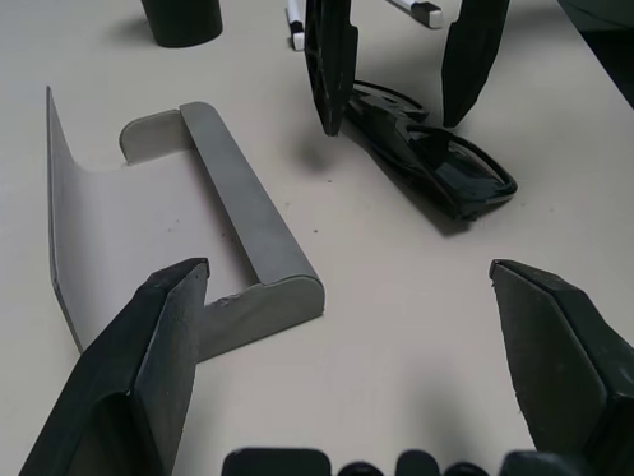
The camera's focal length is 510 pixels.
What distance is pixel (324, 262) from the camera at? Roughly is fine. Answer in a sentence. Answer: The camera is separated from pixel (324, 262) by 21 centimeters.
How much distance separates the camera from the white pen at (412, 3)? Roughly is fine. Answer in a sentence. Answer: The distance from the camera to the white pen at (412, 3) is 43 centimeters.
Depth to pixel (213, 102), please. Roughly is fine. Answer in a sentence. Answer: The distance from the camera to pixel (213, 102) is 34 centimeters.
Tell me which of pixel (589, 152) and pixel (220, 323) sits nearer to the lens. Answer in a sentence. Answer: Looking at pixel (589, 152) and pixel (220, 323), the camera sits closer to pixel (220, 323).
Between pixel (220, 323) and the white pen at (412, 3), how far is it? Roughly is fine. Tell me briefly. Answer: Straight-line distance, the white pen at (412, 3) to pixel (220, 323): 37 centimeters.
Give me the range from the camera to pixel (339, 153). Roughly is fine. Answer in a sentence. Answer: Relative to the camera, pixel (339, 153) sits at a depth of 28 centimeters.
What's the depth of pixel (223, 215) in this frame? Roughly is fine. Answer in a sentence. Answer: By my estimate, pixel (223, 215) is 24 centimeters from the camera.
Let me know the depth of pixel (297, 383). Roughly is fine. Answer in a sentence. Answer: Pixel (297, 383) sits 17 centimeters from the camera.
